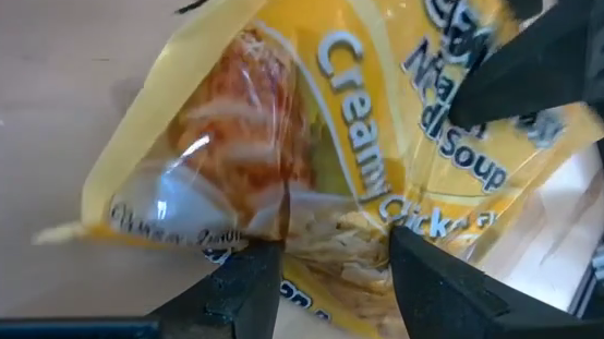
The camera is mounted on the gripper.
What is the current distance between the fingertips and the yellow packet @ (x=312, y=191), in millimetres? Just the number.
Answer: 22
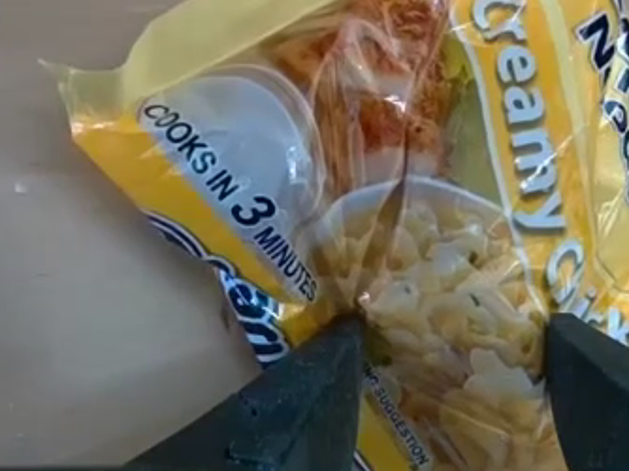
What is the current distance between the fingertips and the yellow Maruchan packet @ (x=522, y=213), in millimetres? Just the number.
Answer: 27
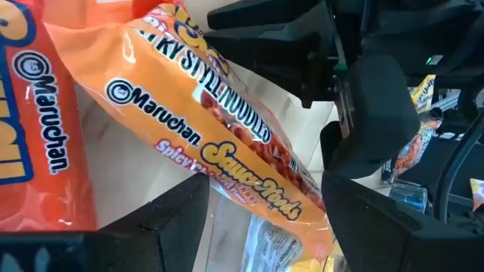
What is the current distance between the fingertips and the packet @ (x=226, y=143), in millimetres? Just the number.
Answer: 25
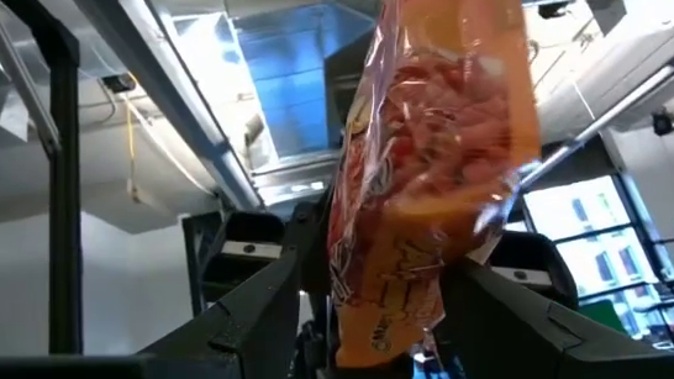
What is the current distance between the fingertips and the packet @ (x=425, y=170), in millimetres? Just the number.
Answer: 34
